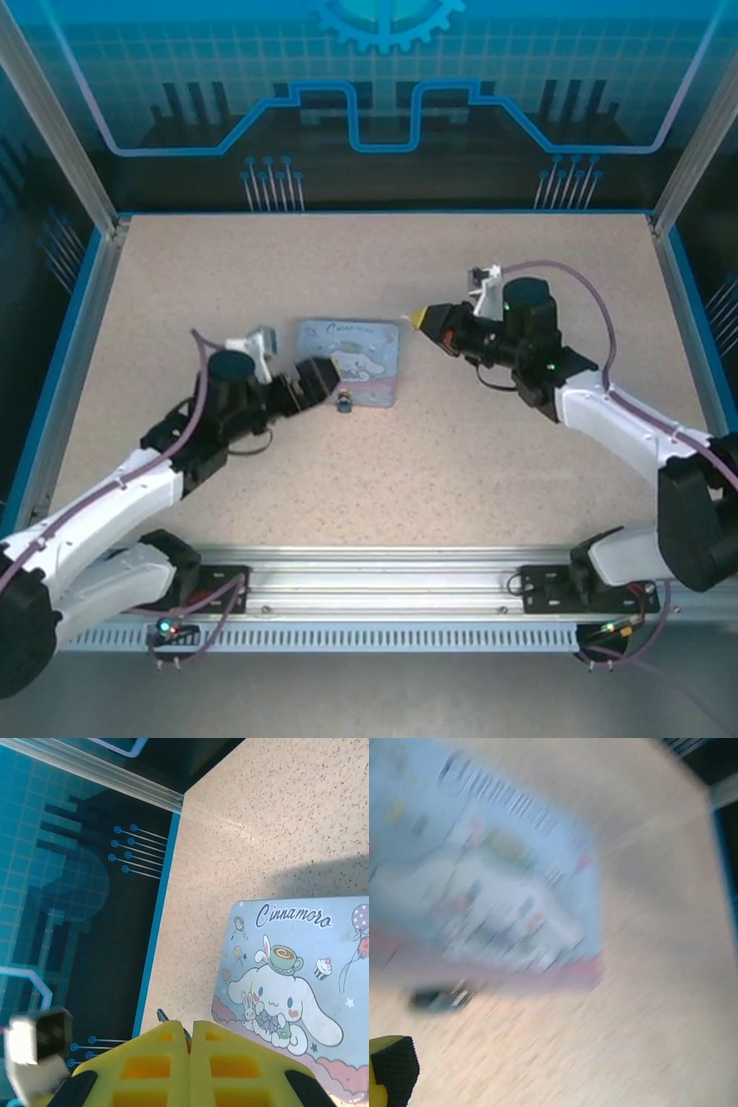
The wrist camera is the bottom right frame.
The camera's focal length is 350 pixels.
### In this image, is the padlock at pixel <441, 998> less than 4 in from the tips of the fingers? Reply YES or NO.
NO.

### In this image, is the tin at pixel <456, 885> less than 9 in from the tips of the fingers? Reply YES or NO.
YES.

